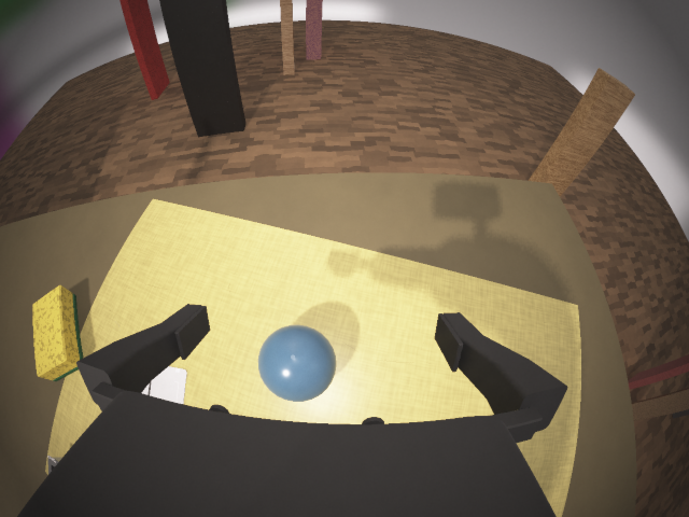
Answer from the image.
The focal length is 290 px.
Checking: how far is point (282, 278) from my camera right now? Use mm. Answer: 257 millimetres
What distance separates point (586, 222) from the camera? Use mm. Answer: 1479 millimetres
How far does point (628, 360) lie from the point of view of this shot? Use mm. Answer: 1004 millimetres
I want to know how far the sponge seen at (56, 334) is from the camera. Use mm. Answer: 173 millimetres
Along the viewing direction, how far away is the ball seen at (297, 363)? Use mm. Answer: 168 millimetres
